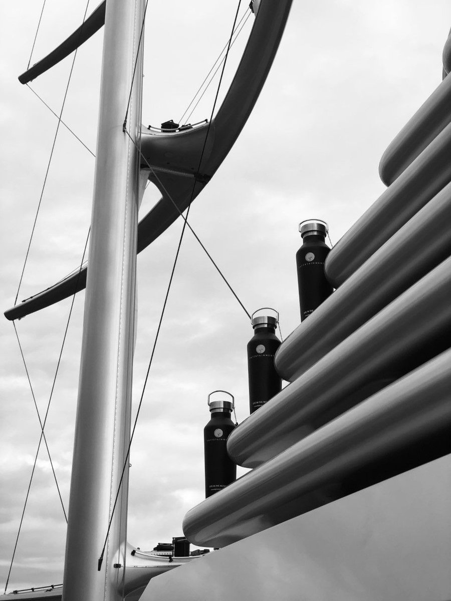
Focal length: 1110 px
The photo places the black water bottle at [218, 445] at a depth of 2.68 meters.
